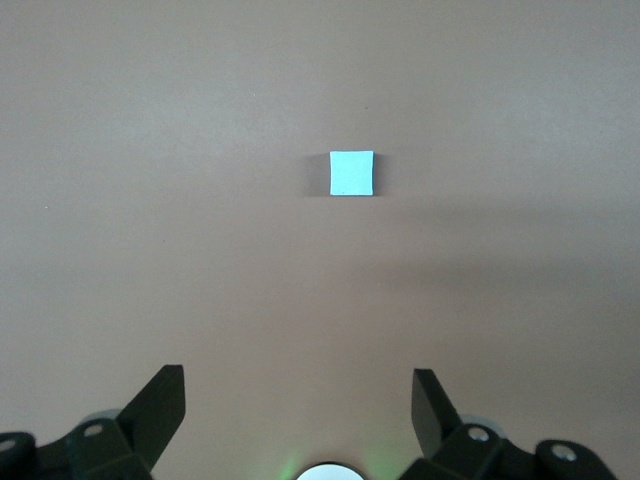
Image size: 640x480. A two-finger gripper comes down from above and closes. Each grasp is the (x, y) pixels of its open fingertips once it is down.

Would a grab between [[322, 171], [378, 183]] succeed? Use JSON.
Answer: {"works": true}

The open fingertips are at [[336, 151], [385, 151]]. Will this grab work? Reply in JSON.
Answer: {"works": false, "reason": "finger_hits_object"}

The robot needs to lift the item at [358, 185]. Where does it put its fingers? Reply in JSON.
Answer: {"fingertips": [[324, 173], [376, 173]]}

